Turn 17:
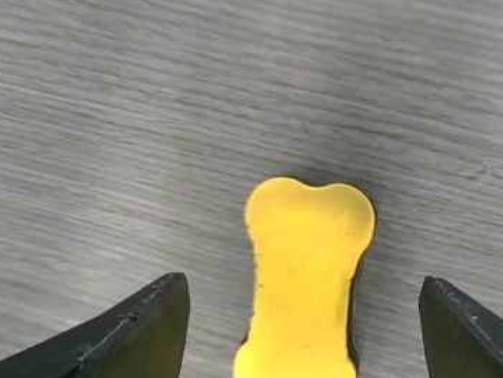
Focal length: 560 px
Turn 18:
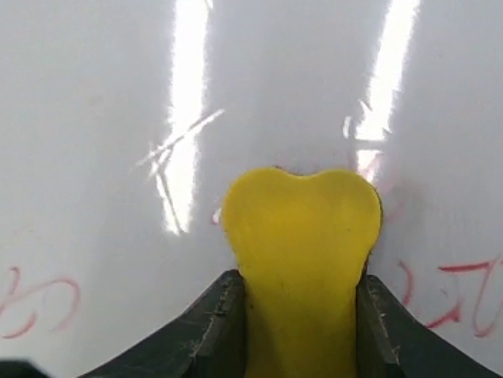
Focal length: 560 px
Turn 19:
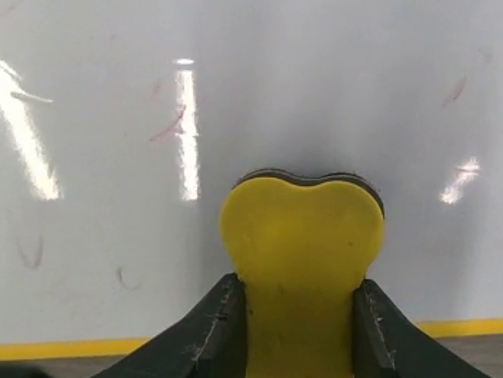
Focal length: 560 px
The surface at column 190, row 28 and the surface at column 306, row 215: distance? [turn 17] roughly 71 millimetres
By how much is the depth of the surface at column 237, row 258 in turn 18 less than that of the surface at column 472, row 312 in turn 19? 48 millimetres
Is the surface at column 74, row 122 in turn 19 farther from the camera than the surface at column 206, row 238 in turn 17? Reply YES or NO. NO
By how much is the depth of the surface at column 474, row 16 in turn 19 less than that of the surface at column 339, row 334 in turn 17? 22 millimetres
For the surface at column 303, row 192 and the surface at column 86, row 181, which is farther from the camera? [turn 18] the surface at column 86, row 181
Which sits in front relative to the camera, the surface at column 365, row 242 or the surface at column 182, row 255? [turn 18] the surface at column 365, row 242
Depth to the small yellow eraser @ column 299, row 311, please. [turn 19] roughly 128 millimetres
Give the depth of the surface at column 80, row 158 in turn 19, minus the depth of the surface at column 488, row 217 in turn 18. 43 millimetres
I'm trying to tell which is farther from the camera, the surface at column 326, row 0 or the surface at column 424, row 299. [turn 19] the surface at column 424, row 299
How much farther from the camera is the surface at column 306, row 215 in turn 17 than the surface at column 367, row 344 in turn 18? 55 millimetres
